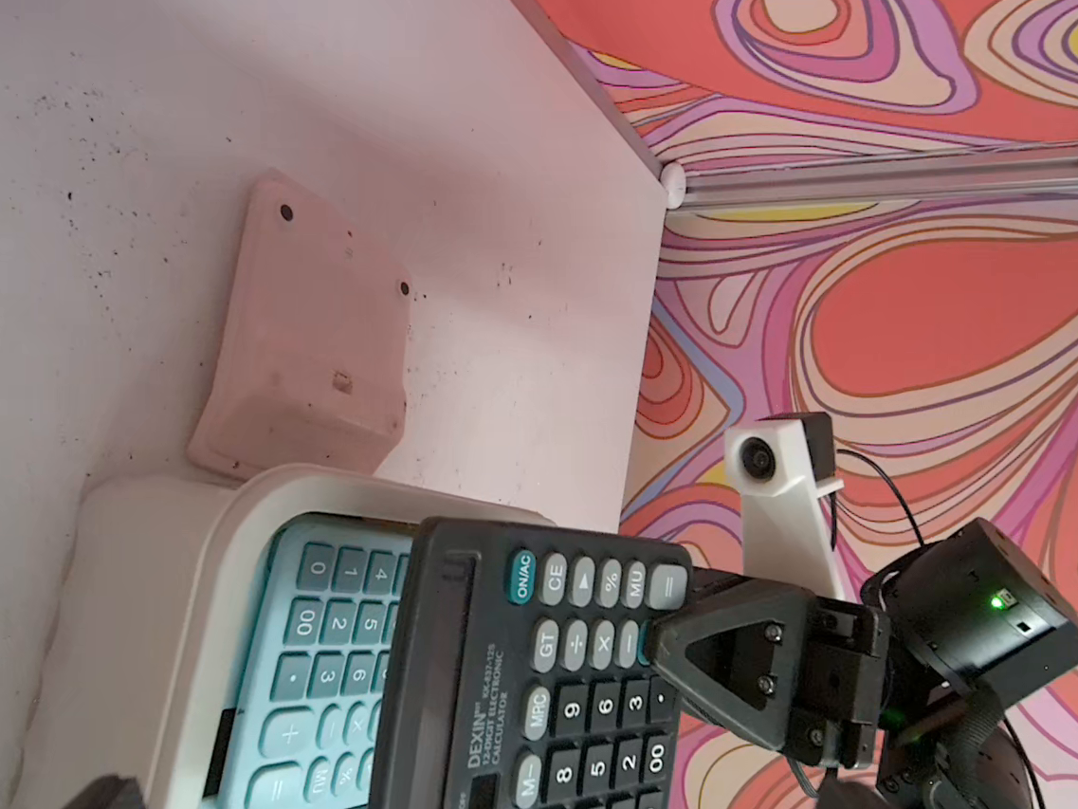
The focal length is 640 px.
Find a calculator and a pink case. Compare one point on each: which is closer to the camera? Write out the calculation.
Calculator: at (525, 730), depth ≈ 21.4 cm
Pink case: at (304, 402), depth ≈ 33.0 cm
Compare the depths: 21.4 < 33.0
Closer to the camera: calculator
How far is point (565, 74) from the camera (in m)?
0.554
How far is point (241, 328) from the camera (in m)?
0.311
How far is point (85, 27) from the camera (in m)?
0.259
